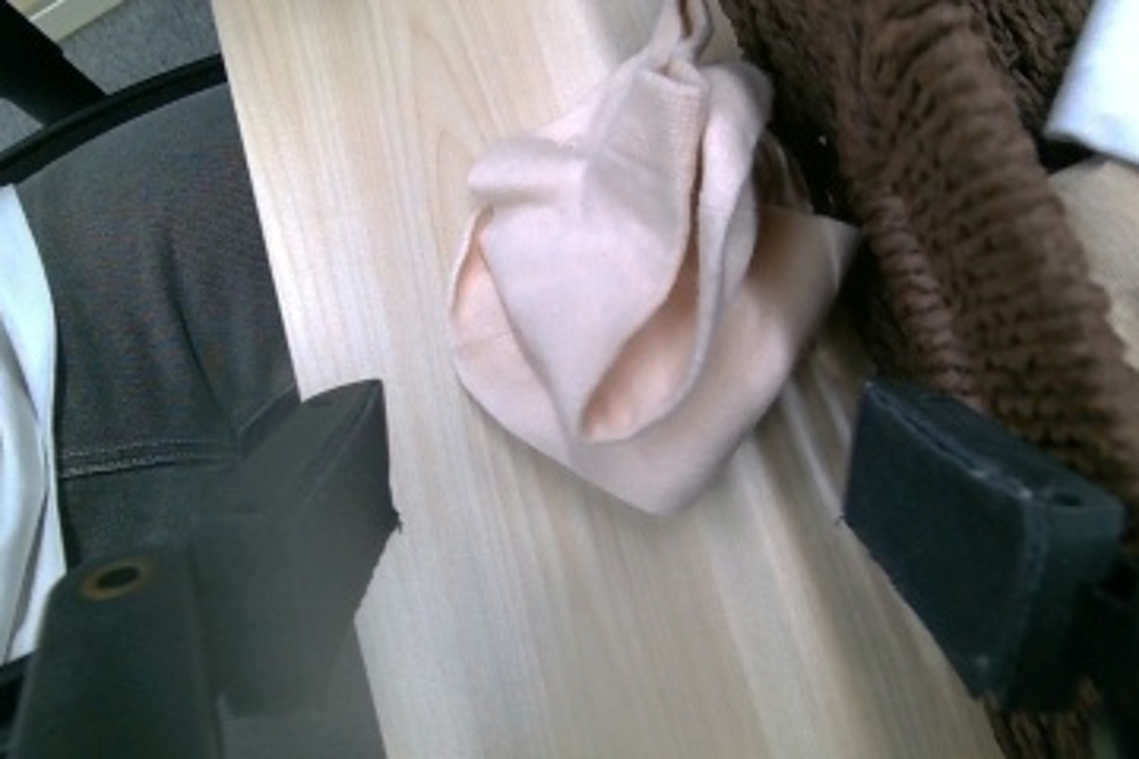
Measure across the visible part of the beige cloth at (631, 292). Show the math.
Physical size ≈ 10.4 cm
Opposite edges: (489, 410), (787, 165)
Apparent size = √((787 − 489)² + (410 − 165)²) = 386 px
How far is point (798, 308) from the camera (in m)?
0.152
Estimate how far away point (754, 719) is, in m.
0.180
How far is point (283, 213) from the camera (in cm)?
23.1
